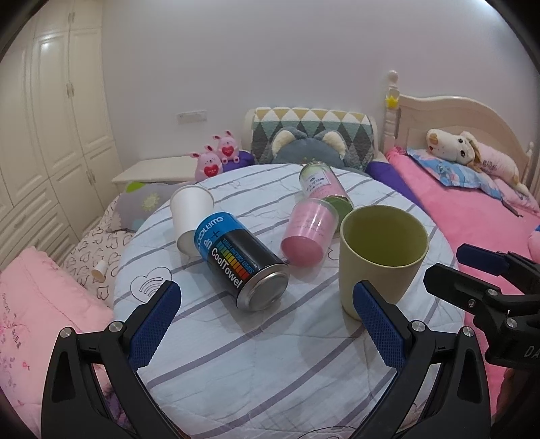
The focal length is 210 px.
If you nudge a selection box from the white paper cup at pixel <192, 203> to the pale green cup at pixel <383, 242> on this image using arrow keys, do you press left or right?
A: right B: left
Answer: A: right
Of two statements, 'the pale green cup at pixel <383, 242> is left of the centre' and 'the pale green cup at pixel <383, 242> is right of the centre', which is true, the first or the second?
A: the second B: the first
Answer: A: the second
